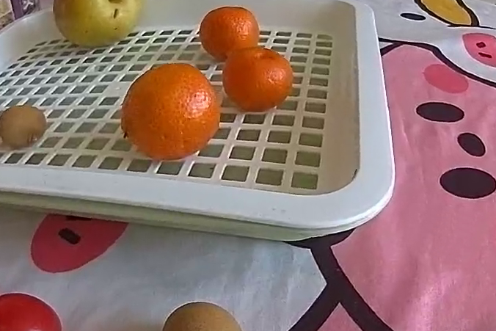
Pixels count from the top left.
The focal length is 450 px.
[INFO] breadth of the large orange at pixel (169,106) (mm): 43
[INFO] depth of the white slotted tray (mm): 198
